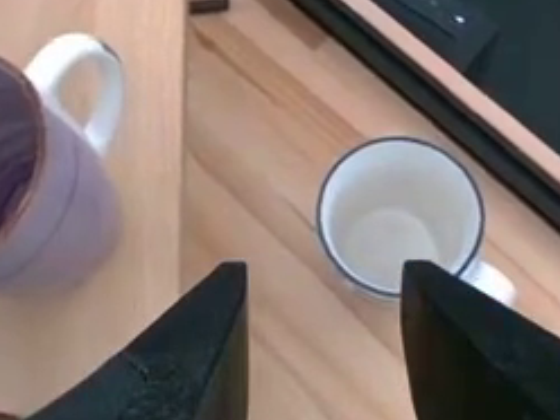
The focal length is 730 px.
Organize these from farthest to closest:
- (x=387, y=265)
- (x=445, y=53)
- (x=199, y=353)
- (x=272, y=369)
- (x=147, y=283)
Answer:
(x=445, y=53) → (x=272, y=369) → (x=387, y=265) → (x=147, y=283) → (x=199, y=353)

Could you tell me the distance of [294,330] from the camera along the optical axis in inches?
19.06

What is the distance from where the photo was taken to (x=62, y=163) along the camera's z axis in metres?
0.263

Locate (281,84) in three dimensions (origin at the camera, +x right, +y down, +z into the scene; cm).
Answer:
(0.1, -9.2, 53.1)

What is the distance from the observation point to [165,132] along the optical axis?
0.367m

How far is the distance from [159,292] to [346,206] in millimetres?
112

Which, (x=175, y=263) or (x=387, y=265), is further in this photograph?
(x=387, y=265)

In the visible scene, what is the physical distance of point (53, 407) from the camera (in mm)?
65

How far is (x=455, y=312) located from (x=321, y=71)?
1.500 ft

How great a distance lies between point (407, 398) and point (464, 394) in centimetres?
40.0

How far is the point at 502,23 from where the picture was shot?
147.9cm

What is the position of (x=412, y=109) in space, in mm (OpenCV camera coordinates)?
(93, -72, 519)

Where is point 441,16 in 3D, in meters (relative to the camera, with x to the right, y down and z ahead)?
(0.213, -0.256, 0.961)

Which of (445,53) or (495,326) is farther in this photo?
(445,53)

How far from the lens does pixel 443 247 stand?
0.386m

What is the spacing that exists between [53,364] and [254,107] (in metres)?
0.252

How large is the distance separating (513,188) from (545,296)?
7.4 cm

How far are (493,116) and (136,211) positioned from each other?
264 mm

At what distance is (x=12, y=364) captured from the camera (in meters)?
0.341

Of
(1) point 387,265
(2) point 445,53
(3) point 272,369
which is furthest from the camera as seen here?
(2) point 445,53

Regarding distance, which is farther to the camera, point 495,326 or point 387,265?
point 387,265

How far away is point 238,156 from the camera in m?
0.518

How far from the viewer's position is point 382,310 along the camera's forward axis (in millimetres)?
483
